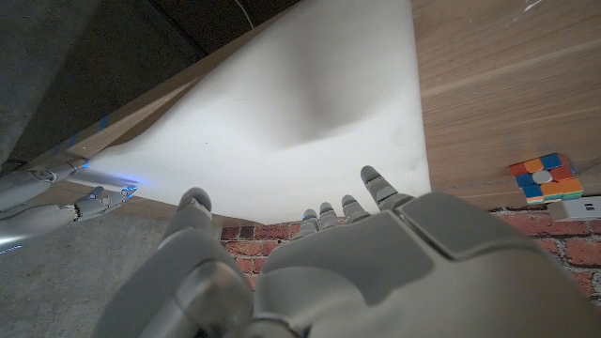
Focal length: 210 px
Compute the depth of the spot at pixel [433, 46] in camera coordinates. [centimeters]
15.9 centimeters.
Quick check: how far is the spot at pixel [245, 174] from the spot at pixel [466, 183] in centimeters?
44.4 centimeters.
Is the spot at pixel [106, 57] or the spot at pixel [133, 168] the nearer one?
The spot at pixel [133, 168].
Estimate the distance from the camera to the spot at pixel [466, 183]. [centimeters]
42.9 centimeters.
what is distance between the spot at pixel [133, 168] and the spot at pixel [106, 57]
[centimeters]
76.5 centimeters.
